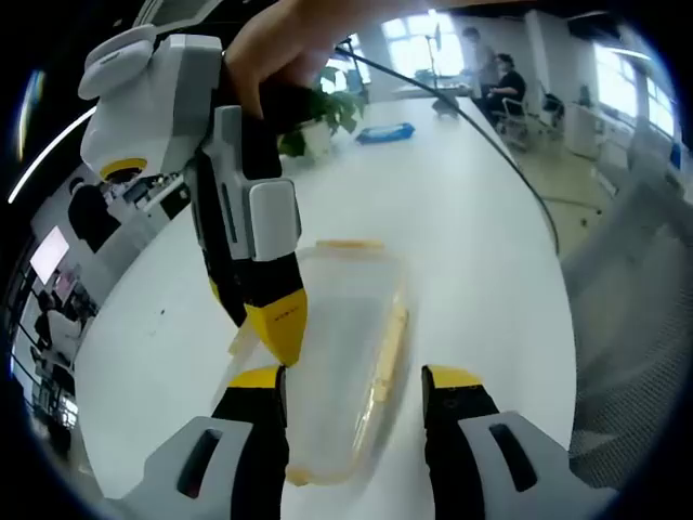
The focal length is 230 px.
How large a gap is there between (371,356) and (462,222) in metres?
0.210

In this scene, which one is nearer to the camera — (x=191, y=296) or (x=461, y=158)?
(x=191, y=296)

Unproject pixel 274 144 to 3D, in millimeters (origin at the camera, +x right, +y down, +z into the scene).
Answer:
(-33, -50, 85)

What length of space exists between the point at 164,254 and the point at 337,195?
1.841 feet

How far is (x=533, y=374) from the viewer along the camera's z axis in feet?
0.426

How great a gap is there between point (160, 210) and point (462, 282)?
2739 mm

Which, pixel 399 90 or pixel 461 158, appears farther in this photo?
pixel 399 90

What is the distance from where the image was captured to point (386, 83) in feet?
9.659

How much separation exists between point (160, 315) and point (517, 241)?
0.584 m

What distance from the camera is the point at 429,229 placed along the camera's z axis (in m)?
0.289

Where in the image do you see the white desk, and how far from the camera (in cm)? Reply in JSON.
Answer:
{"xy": [476, 228], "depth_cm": 26.7}

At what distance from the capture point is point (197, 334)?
25.8 cm

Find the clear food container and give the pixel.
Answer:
(336, 358)

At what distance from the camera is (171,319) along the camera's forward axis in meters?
0.296

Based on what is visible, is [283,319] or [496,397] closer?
[283,319]

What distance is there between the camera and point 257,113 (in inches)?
3.01

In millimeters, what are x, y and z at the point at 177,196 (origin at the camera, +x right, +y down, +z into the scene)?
(-2581, -966, 2551)

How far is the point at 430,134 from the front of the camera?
1.931 ft

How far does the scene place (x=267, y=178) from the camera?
0.085 metres
